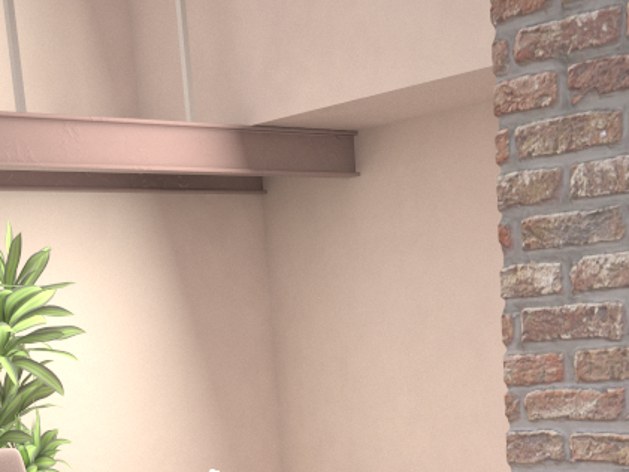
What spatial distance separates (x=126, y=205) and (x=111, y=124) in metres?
0.93

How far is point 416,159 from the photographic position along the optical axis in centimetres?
684

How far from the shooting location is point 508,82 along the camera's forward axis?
2.63m

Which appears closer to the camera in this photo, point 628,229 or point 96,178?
point 628,229

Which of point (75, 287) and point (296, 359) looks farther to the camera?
point (296, 359)

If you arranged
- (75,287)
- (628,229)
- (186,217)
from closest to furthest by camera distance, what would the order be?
(628,229) < (75,287) < (186,217)

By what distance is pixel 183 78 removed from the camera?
21.2 feet

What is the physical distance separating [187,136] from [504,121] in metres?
3.89

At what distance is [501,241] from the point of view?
2.63 meters

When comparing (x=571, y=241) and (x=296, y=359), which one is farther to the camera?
(x=296, y=359)

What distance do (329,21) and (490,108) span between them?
82 cm

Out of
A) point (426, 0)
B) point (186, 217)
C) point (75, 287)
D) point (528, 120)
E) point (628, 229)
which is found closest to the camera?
point (628, 229)

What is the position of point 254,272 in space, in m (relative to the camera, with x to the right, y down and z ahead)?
(-0.32, 0.19, 7.55)

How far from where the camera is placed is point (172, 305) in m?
7.15

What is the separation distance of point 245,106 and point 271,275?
119 cm

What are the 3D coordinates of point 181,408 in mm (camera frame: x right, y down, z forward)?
(-689, 857, 7106)

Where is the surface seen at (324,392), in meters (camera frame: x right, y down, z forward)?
(0.06, 0.79, 7.30)

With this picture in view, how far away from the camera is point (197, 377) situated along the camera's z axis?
721 centimetres

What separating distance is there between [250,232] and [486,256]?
1534 mm

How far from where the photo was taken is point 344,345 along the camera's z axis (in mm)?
7193

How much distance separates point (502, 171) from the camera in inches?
104

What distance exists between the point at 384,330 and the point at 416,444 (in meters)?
0.59

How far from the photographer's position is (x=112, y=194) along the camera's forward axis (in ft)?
22.9
